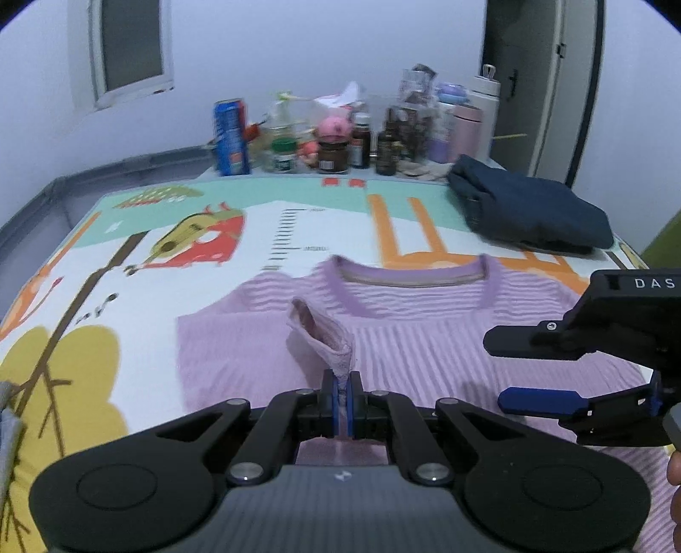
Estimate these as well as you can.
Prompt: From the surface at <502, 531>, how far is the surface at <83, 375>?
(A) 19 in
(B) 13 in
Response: B

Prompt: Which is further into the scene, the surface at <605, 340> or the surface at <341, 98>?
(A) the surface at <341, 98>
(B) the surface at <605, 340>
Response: A

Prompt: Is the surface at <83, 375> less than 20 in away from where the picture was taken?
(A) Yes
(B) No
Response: A

